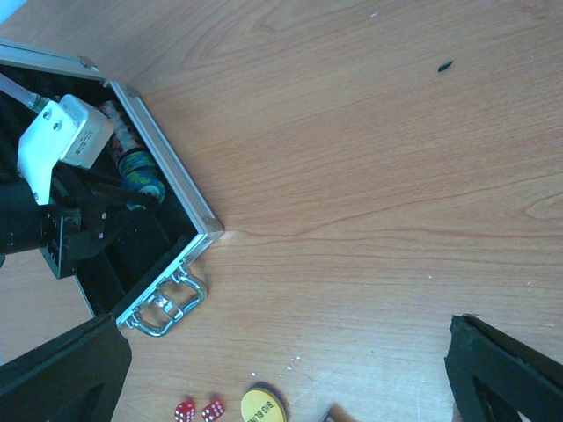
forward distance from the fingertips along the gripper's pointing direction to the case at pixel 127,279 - 0.24 m.
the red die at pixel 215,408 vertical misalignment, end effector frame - Down by 0.26 m.
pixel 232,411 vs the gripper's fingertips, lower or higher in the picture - Lower.
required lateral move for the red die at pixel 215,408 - Left.
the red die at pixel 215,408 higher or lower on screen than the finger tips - Lower.
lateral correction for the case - Left.
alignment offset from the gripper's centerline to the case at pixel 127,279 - Left by 0.18 m, down by 0.17 m.
